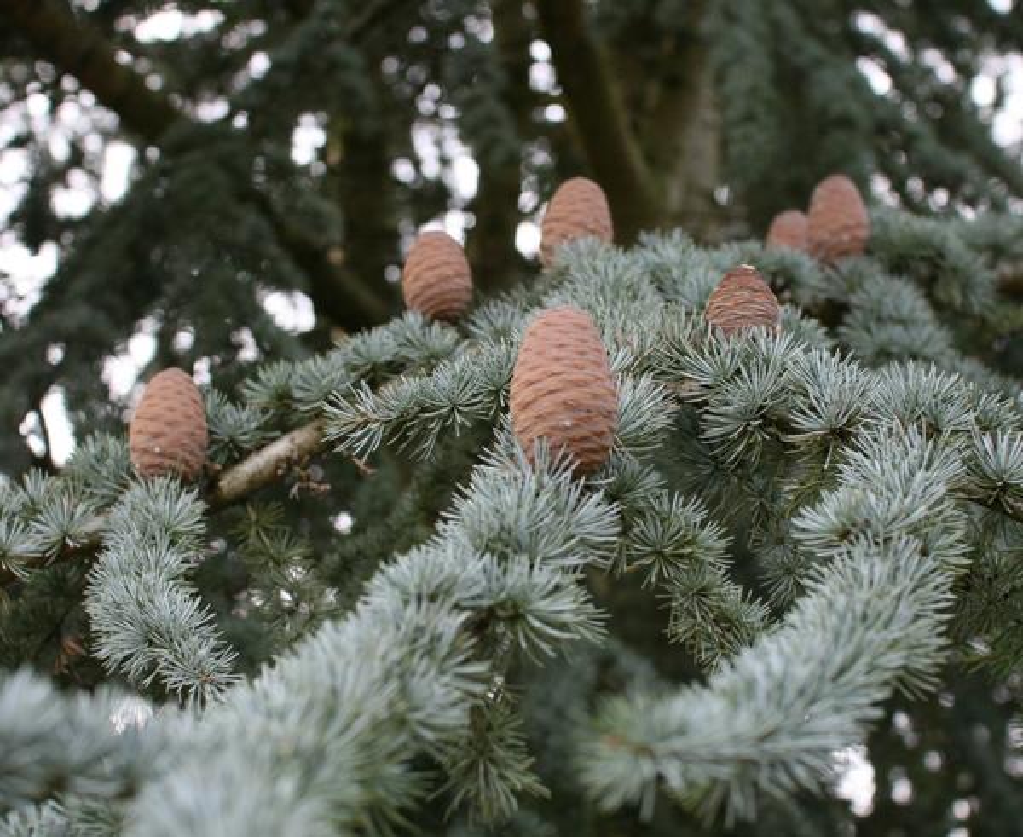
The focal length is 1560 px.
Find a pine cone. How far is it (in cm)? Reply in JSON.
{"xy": [565, 389], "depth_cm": 73.6}
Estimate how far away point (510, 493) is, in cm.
69.6
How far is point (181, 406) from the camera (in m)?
0.881
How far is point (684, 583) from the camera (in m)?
0.759
